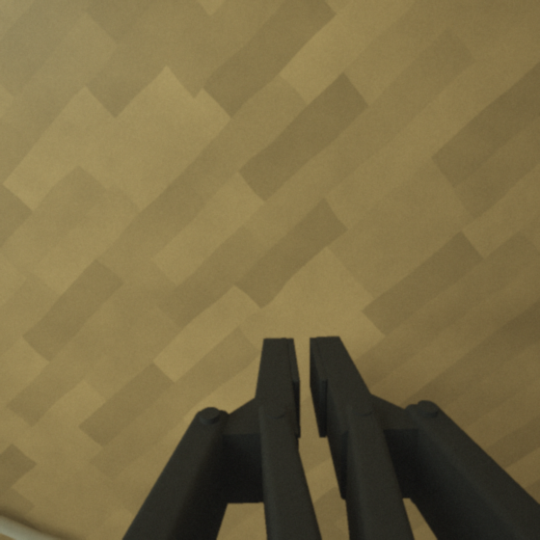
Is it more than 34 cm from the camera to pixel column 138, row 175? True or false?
false
